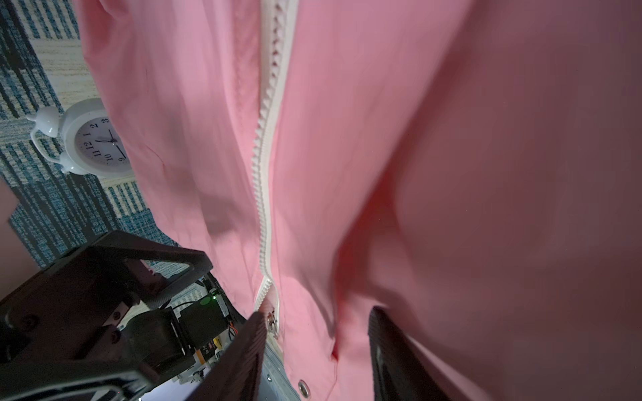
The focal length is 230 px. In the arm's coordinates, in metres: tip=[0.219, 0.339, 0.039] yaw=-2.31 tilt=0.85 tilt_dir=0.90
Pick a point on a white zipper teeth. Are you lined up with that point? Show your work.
White zipper teeth: pixel (282, 31)
Spot straight below the gripper: (334, 309)
Gap right in the picture ≈ -0.013 m
Gap up in the picture ≈ 0.096 m
Picture right, in the arm's axes = (cos(yaw), sin(yaw)) = (cos(-2.31), sin(-2.31)) = (-0.674, -0.739)
Picture up, in the arm's axes = (-sin(yaw), cos(yaw)) = (0.739, -0.674)
Move = gap right · picture right + gap up · picture up = -0.013 · (-0.674, -0.739) + 0.096 · (0.739, -0.674) = (0.080, -0.055) m
Goal = tip + move = (0.219, 0.339) + (0.080, -0.055) = (0.299, 0.284) m
Distance to move = √(0.080² + (-0.055)²) = 0.097 m
Lined up (within 0.02 m)? 0.097 ≥ 0.02, so no
